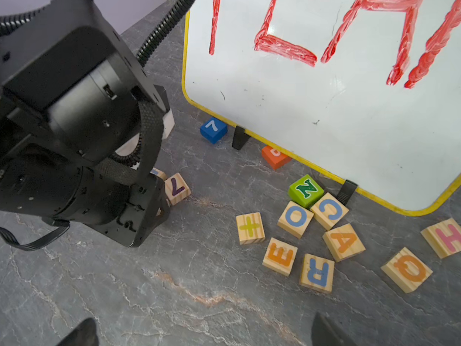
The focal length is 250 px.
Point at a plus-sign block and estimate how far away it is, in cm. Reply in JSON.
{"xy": [249, 224], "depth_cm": 29.2}
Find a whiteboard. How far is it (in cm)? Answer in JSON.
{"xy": [397, 138], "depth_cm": 24.4}
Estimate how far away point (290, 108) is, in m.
0.297
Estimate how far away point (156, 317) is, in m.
0.275
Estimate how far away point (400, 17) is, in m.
0.207
